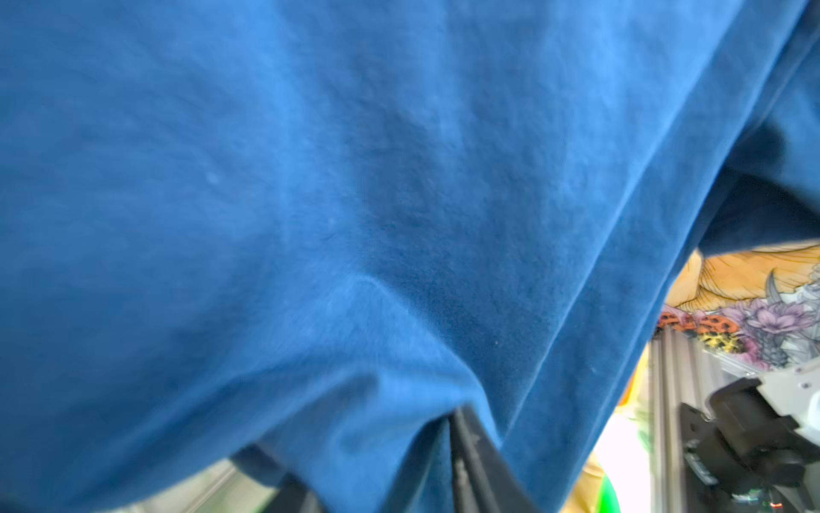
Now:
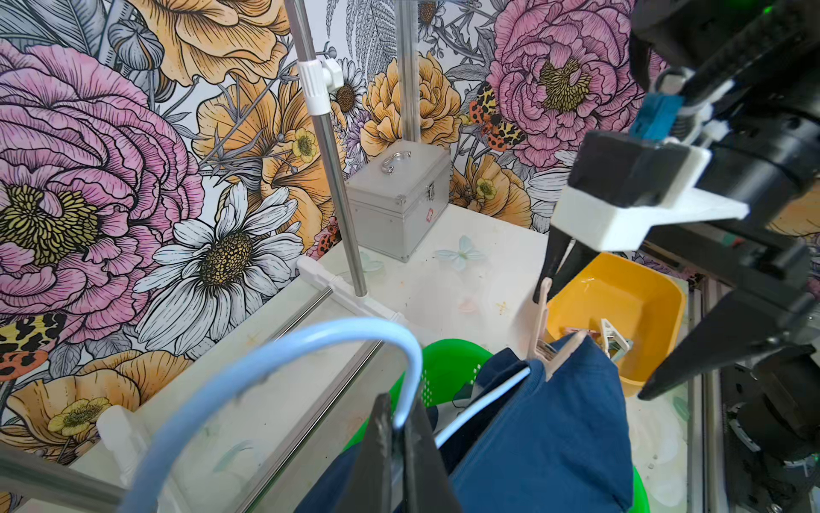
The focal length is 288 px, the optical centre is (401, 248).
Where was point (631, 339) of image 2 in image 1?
hidden
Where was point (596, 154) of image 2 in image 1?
moved
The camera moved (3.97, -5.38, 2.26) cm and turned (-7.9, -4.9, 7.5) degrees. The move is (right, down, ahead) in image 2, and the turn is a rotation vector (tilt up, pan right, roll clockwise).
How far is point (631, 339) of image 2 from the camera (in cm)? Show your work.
In image 1: hidden, so can't triangulate
Estimated depth ≈ 49.7 cm
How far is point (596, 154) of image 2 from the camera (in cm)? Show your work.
In image 1: it moved, so can't triangulate
Estimated depth ≈ 12.5 cm
